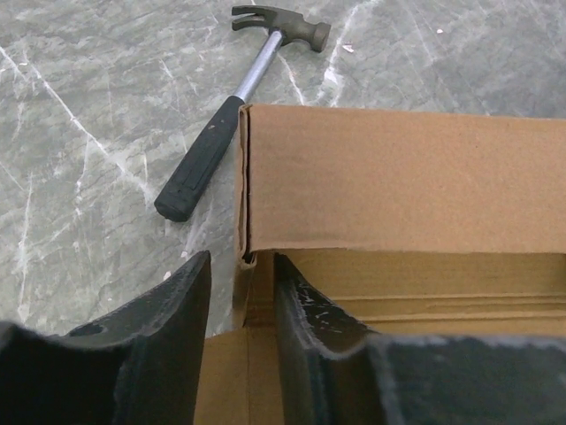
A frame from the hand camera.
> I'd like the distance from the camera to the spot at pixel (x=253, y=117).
11.4 cm
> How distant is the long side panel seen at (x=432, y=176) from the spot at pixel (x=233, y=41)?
19.5 cm
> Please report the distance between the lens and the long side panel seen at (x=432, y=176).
11.3 cm
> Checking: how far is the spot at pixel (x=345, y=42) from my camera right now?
27.2 cm
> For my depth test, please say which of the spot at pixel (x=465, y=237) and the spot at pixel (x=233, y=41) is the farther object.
the spot at pixel (x=233, y=41)
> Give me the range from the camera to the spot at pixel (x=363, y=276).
19.0 cm
